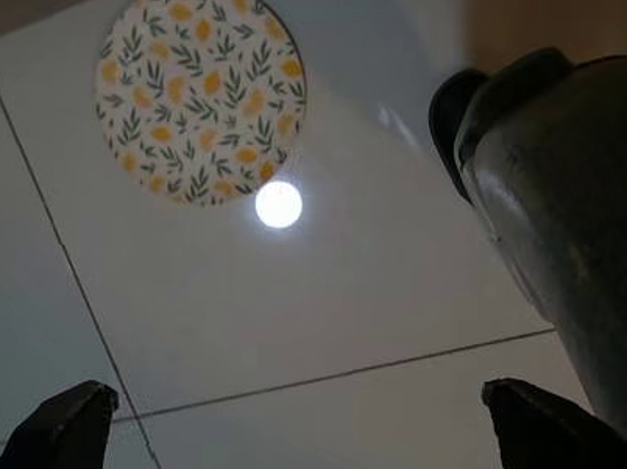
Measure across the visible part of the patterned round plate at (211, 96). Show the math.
Physical span ≈ 19.2 cm
Endpoints: (103, 49), (295, 134)
Span in the image = √((295 − 103)² + (134 − 49)²) = 210 px
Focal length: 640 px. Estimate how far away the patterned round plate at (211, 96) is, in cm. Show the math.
Depth = focal length × physical span / span in the image = 640 × 19.2 / 210 = 58.5 cm
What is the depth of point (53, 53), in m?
0.585
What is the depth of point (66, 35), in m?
0.576
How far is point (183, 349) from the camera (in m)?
0.692
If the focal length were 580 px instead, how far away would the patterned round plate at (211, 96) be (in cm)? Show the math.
Depth = focal length × physical span / span in the image = 580 × 19.2 / 210 = 53.0 cm
